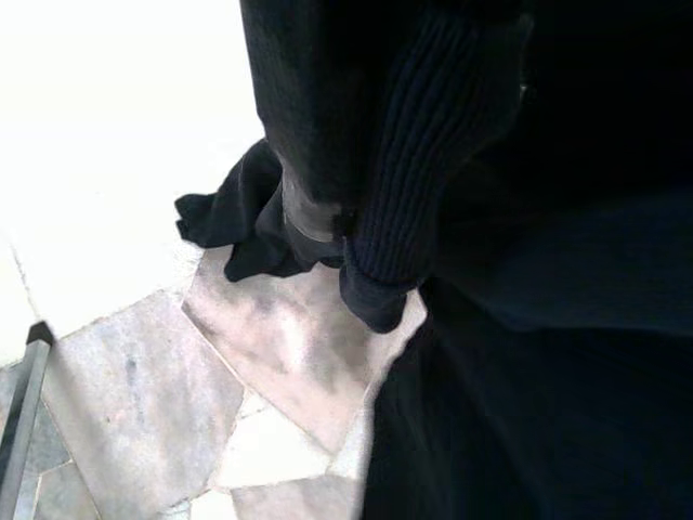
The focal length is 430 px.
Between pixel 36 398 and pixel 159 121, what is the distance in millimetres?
406

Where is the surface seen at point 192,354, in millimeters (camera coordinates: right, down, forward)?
(-224, 122, 622)

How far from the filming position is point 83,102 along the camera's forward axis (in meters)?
0.548

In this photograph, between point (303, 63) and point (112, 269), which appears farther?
point (112, 269)

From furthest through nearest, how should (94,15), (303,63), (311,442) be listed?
(311,442)
(94,15)
(303,63)

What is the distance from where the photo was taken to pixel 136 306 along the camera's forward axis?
0.599 m

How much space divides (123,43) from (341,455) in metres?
0.658

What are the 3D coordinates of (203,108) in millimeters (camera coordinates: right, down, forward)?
(-189, -213, 561)

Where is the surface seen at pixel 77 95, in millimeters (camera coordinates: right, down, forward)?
(-346, -225, 546)

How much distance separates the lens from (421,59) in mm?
69

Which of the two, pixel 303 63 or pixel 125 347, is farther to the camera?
pixel 125 347

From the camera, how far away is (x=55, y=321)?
23.16 inches

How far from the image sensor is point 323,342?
63.0 centimetres

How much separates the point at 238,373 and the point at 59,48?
488 millimetres

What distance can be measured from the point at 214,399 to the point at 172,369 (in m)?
0.076

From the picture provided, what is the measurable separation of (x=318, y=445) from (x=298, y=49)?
0.673m

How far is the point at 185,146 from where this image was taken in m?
0.566

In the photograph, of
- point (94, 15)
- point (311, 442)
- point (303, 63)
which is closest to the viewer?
point (303, 63)

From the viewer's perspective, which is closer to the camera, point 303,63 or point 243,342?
point 303,63

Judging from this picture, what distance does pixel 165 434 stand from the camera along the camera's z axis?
2.102 ft

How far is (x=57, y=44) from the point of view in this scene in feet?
1.765

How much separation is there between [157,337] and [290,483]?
31.1 cm

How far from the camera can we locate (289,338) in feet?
2.052
